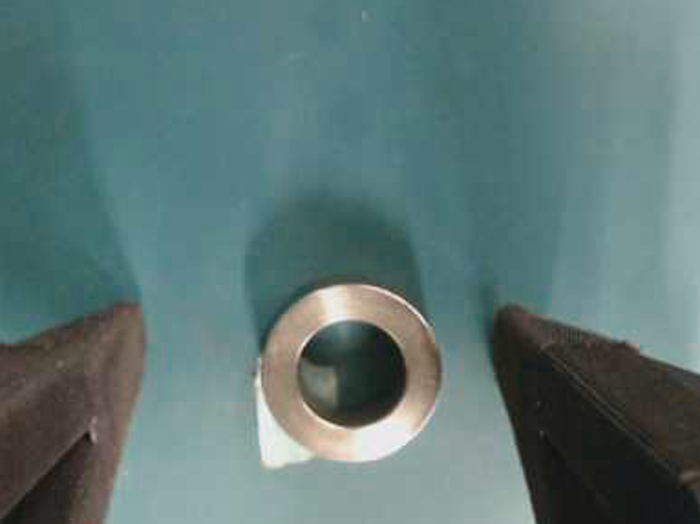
Give me the direct distance from the pale tape square near [269, 433] to the spot at pixel [169, 57]. Answer: Around 51 mm.
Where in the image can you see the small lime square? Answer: No small lime square in this image.
At which pixel can you see a washer, and how far away, in mm? Answer: [351, 373], 155 mm
Can you tell how far the spot at pixel [368, 415] is from the camera? Answer: Around 153 mm.
